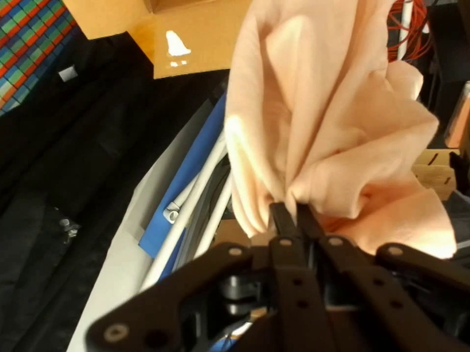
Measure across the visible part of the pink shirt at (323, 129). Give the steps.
Real size ≈ 9.7 cm
Opposite edges: (224, 129), (436, 129)
Size in pixels = 436 − 224 = 212 px
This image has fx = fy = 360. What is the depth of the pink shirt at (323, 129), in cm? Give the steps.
Depth = focal length × real size ÷ size in pixels = 360 × 9.7 ÷ 212 = 16.5 cm
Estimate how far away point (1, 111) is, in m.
0.817
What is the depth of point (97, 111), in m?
0.844
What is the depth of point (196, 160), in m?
1.502
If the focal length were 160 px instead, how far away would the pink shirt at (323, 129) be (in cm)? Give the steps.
Depth = focal length × real size ÷ size in pixels = 160 × 9.7 ÷ 212 = 7.3 cm
